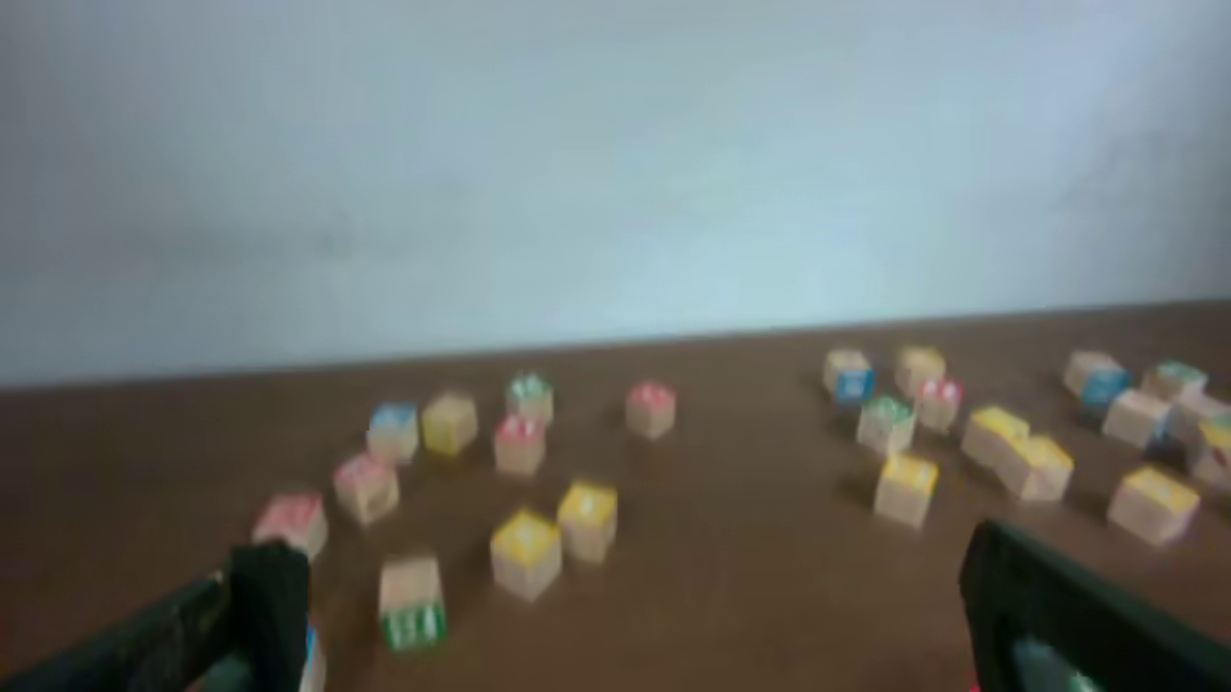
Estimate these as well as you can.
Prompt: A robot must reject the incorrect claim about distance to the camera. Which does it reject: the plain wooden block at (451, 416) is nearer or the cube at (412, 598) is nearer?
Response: The plain wooden block is nearer.

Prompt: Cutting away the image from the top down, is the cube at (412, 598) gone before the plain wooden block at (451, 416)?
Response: No.

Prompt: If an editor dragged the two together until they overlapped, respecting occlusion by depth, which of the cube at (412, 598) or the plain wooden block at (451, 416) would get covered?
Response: The plain wooden block.

